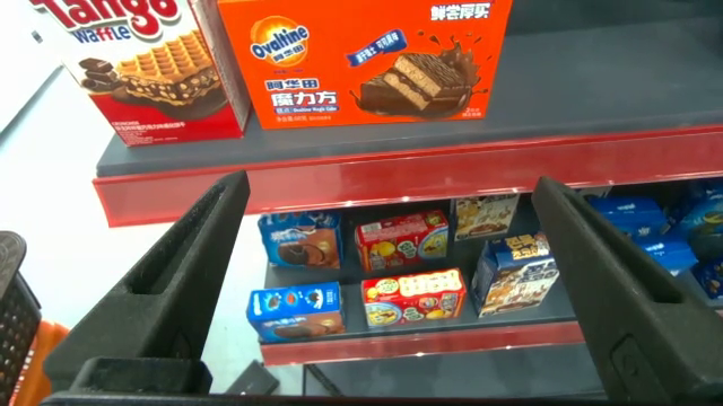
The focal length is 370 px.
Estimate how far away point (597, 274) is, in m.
0.093
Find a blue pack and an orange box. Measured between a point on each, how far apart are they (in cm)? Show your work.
Blue pack: pixel (295, 311), depth: about 46.6 cm
Orange box: pixel (373, 61), depth: about 21.9 cm
Gap in the image plane: about 23.6 cm
Depth gap = 46.6 - 21.9 = 24.7 cm
Distance = sqrt(gap in the image plane^2 + depth gap^2) = sqrt(23.6^2 + 24.7^2) = 34.2 cm
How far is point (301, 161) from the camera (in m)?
0.241
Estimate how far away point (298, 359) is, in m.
0.524
